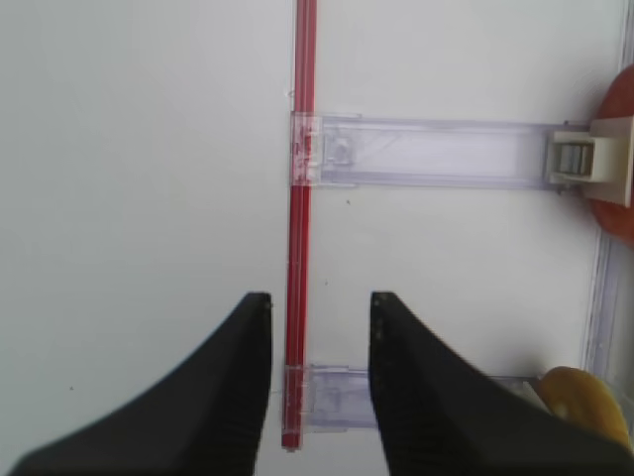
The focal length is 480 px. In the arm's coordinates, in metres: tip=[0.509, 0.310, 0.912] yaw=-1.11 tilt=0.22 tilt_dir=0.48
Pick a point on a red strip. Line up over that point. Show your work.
Red strip: at (299, 198)
Going straight down, the gripper lands at: (319, 226)
Gap right in the image ≈ -0.010 m
Gap up in the image ≈ 0.015 m
Image right, in the arm's axes = (cos(yaw), sin(yaw)) = (cos(-1.11), sin(-1.11)) = (0.445, -0.896)
Image up, in the arm's axes = (-sin(yaw), cos(yaw)) = (0.896, 0.445)
Move = gap right × image right + gap up × image up = -0.010 × (0.445, -0.896) + 0.015 × (0.896, 0.445) = (0.009, 0.016) m
New position = tip + move = (0.509, 0.310) + (0.009, 0.016) = (0.518, 0.326) m
Distance to move = √(0.009² + 0.016²) = 0.018 m
Lined up before moving (within 0.02 m)? 0.018 < 0.02, so yes
